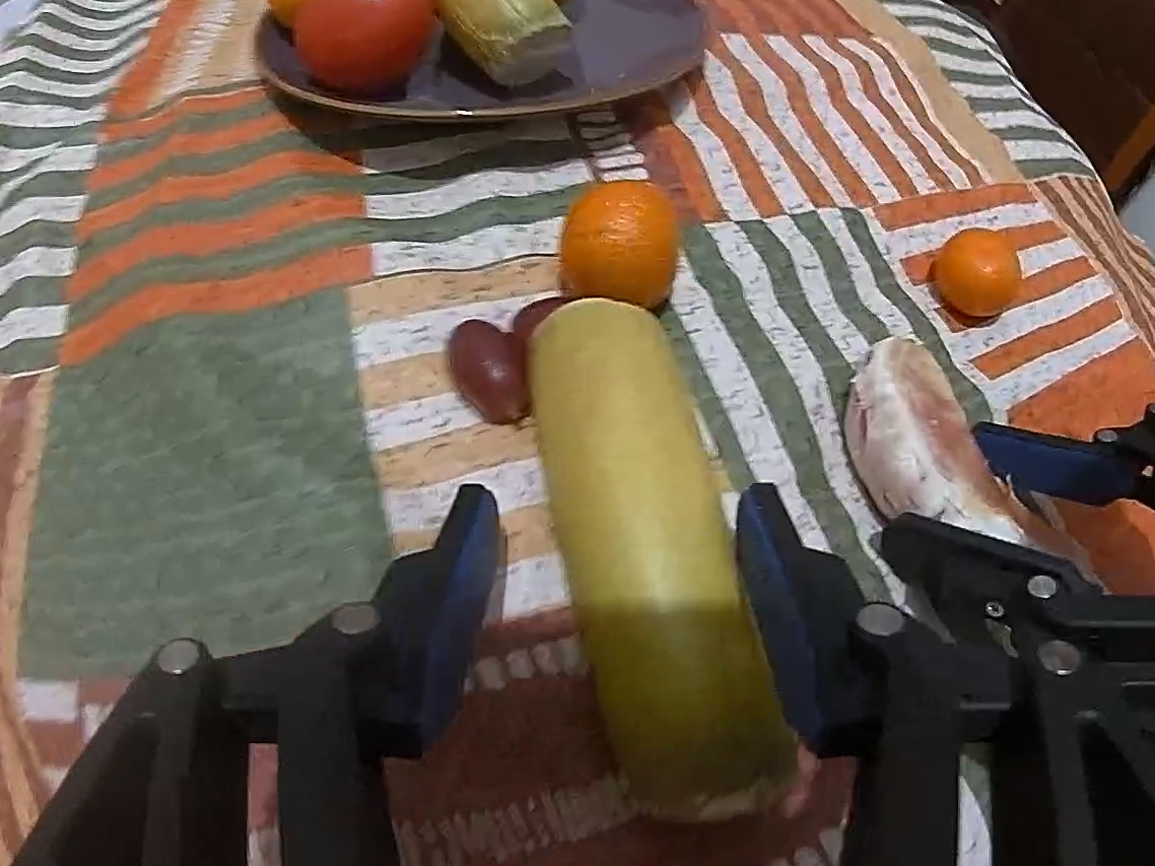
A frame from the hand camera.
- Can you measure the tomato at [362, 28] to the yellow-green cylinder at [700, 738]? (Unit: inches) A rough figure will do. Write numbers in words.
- Eight inches.
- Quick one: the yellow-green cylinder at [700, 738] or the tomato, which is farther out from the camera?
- The tomato.
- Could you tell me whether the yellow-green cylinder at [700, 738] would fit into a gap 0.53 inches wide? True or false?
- False.
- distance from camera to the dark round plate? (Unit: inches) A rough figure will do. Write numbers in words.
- Ten inches.
